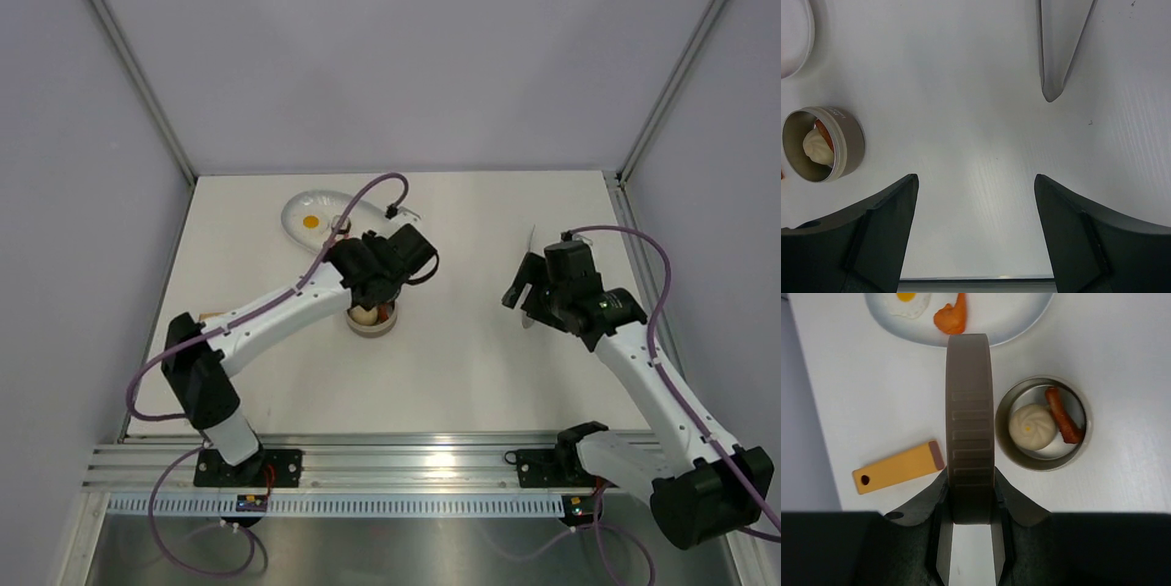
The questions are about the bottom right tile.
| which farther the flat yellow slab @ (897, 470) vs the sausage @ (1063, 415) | flat yellow slab |
